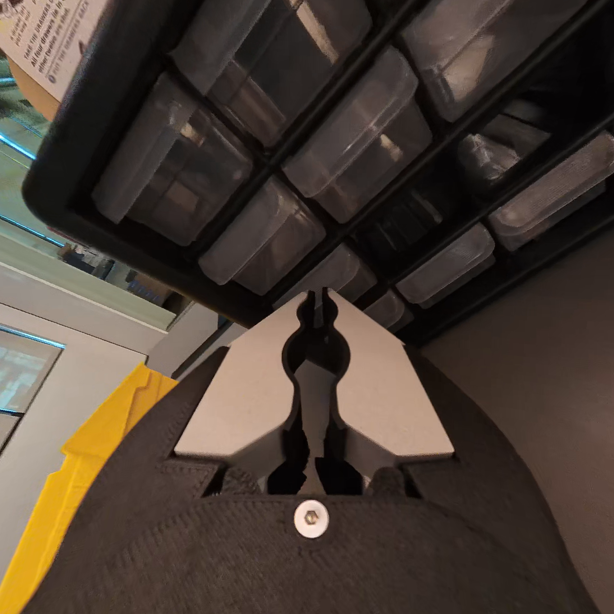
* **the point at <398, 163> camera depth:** 5.0 in
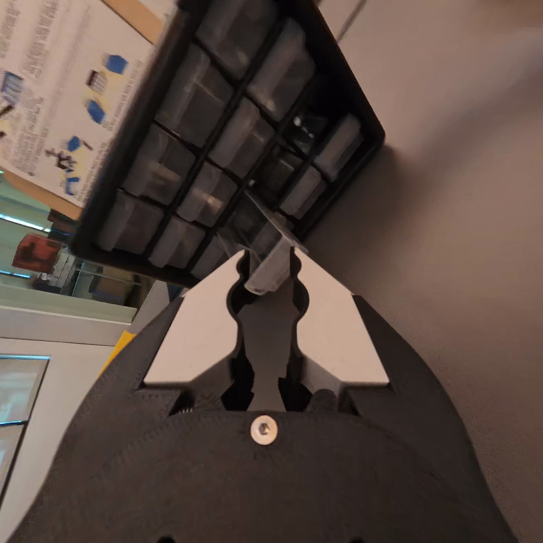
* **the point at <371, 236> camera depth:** 9.2 in
